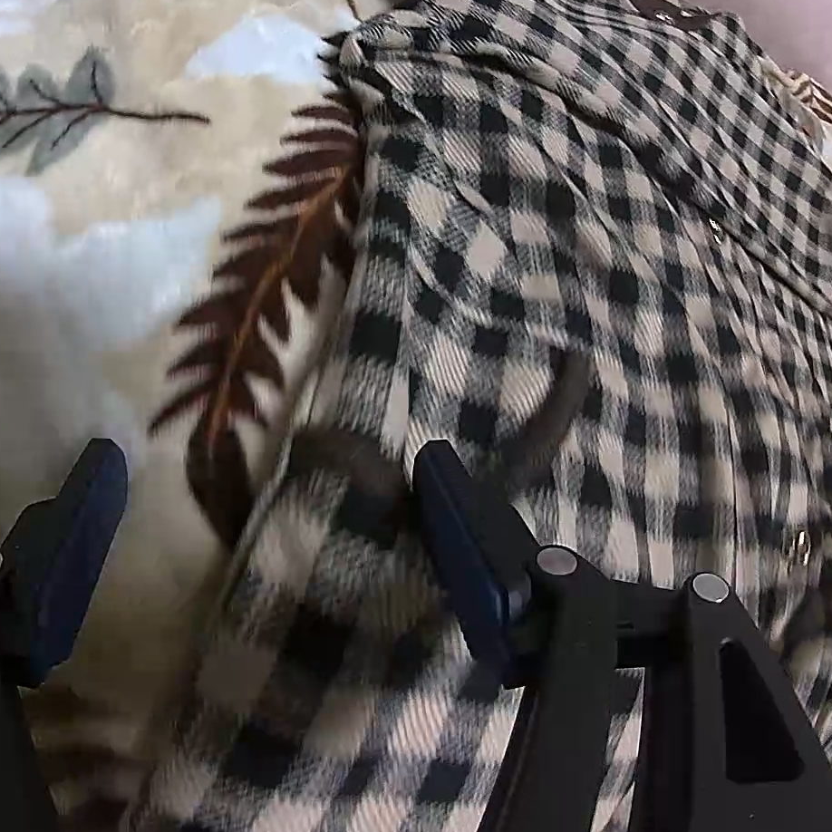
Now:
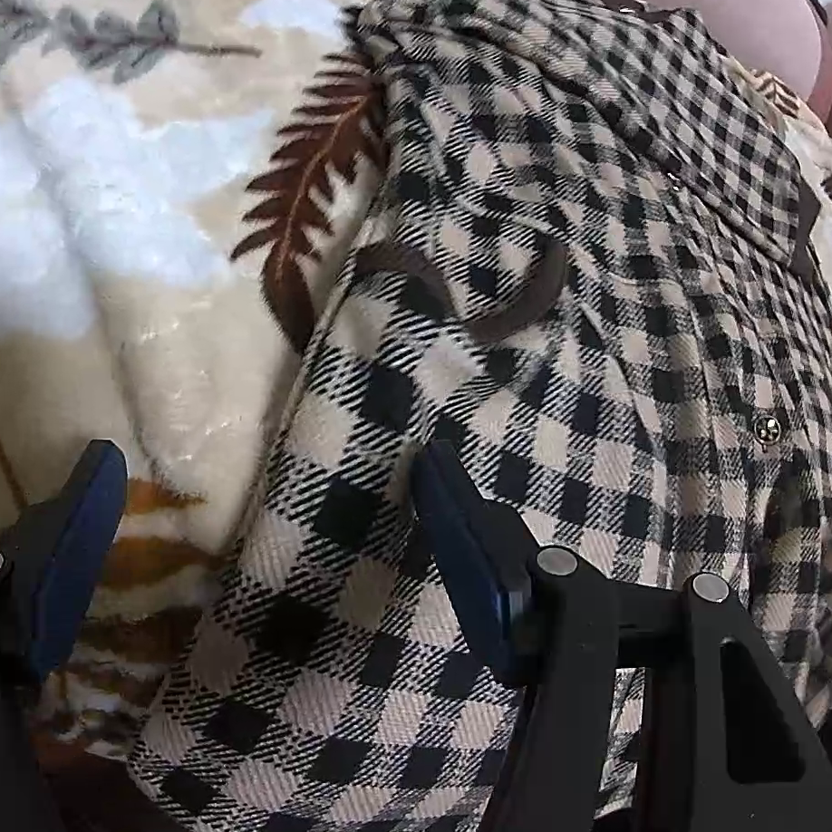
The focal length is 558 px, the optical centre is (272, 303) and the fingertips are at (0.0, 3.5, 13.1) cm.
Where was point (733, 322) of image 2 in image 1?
[774, 420]
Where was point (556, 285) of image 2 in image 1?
[570, 426]
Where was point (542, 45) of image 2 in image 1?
[570, 75]
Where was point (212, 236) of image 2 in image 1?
[128, 400]
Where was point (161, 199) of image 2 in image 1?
[69, 351]
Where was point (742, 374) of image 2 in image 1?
[777, 489]
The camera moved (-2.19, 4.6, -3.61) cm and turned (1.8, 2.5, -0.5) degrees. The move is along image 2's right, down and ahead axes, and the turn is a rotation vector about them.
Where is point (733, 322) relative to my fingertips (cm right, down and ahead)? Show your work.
Match in image 1: (774, 420)
Lens distortion: too large to triangulate
Depth ~ 19.8 cm
Right of the camera ~ 22.0 cm
Down from the camera ~ 0.9 cm
Offset = (right, down, depth) - fingertips = (22.0, 0.9, 19.8) - (0.0, 3.5, 13.1) = (22.0, -2.6, 6.7) cm
Between the fingers? no
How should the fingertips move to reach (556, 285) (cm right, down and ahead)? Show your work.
Match in image 1: (570, 426)
Lens distortion: too large to triangulate
Depth ~ 17.8 cm
Right of the camera ~ 10.0 cm
Down from the camera ~ -0.6 cm
Offset = (right, down, depth) - fingertips = (10.0, -0.6, 17.8) - (0.0, 3.5, 13.1) = (10.0, -4.1, 4.7) cm
Between the fingers? no
